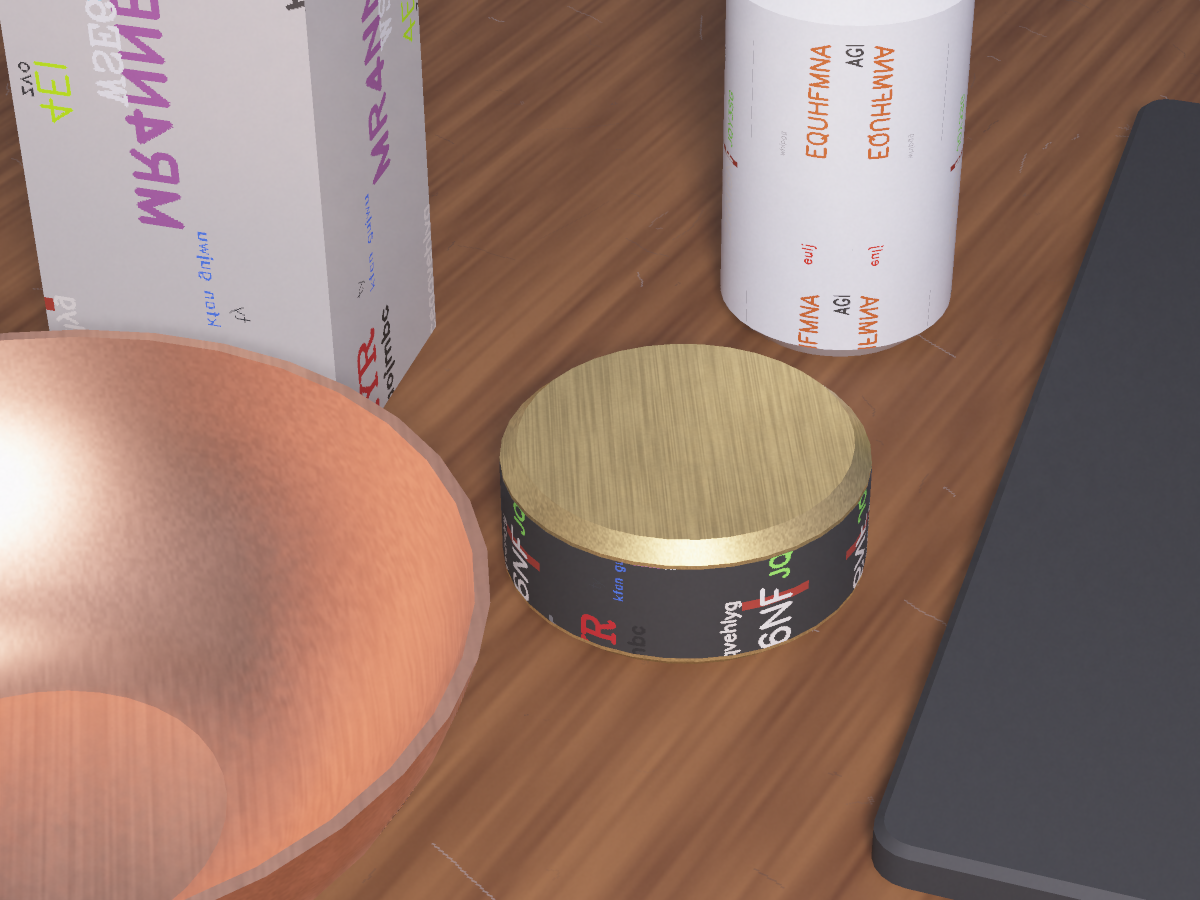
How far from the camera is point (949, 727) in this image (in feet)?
1.79

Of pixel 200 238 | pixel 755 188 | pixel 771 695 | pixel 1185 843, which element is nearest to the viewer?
pixel 1185 843

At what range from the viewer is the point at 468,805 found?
54.6cm

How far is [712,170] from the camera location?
2.502 feet

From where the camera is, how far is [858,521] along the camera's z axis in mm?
584

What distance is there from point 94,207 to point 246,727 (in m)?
0.14

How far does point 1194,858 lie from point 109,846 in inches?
8.59

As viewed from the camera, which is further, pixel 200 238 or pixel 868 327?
pixel 868 327

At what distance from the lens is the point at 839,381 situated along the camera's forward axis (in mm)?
673

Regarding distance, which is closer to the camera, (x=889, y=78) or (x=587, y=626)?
(x=587, y=626)

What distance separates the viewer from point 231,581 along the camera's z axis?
1.893 ft

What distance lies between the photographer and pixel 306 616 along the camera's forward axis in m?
0.56

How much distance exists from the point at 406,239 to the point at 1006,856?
23.6 cm

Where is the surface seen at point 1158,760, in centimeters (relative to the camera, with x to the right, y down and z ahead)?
(11.5, 6.4, 53.8)

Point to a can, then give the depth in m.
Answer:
(685, 503), 0.573 m

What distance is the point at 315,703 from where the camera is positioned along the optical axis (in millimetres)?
552

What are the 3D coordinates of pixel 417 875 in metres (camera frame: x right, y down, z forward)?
(-0.037, 0.087, 0.529)

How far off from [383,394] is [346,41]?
103mm
